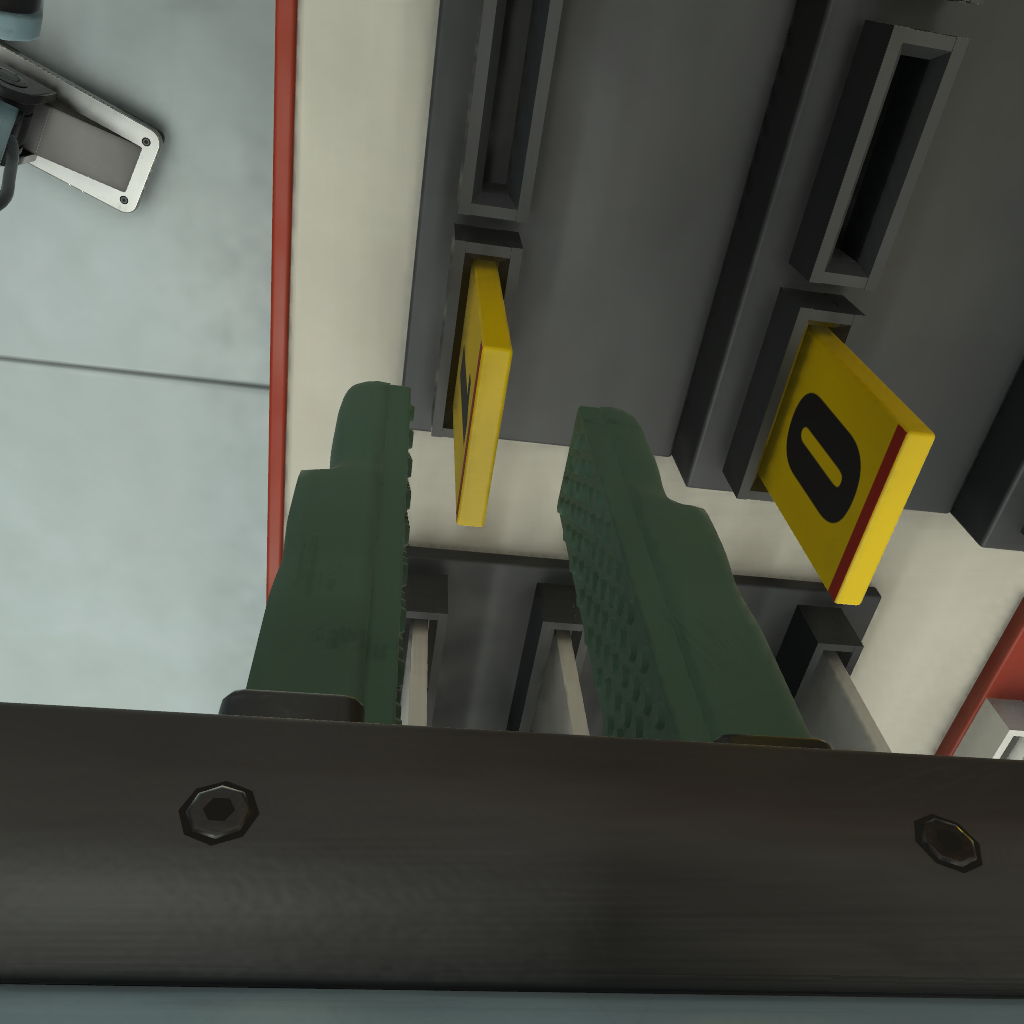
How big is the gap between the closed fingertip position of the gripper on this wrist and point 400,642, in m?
0.057

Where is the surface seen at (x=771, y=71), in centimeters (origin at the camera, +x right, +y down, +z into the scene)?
(5.0, -8.5, 17.4)

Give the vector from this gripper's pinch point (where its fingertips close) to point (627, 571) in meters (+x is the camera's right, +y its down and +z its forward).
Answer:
(0.018, 0.018, -0.041)

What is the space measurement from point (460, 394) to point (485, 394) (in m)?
0.033

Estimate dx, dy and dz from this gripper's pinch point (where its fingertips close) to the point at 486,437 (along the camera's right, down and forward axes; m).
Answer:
(0.000, -0.002, -0.001)

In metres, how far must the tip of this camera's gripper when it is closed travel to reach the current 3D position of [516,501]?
0.076

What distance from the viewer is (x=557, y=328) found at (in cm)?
19.9

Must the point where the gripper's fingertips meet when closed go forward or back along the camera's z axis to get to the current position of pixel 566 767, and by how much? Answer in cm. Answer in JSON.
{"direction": "back", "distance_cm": 8.7}

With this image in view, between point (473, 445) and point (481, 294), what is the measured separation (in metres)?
0.031

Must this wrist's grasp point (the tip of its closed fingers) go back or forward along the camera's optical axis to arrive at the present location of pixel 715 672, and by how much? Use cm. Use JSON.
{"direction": "back", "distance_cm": 5.7}

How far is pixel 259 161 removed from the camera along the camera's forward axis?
94.8 centimetres

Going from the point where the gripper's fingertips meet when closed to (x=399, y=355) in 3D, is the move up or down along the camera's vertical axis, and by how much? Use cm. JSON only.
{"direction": "up", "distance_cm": 2.5}

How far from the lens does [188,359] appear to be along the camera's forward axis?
1.059 m

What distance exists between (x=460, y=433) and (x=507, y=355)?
0.097 ft

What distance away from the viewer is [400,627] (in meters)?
0.099

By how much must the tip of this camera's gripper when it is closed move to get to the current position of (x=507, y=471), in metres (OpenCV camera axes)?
(0.003, 0.001, 0.071)

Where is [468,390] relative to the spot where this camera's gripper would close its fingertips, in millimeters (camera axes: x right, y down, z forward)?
(-4, -11, 9)

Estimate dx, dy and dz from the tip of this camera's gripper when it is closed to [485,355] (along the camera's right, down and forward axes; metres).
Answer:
(0.000, -0.014, -0.009)

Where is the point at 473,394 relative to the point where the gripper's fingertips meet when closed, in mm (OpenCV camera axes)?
(-2, -9, -2)

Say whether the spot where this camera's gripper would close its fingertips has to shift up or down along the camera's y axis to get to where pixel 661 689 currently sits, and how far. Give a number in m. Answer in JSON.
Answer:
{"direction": "down", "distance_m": 0.029}
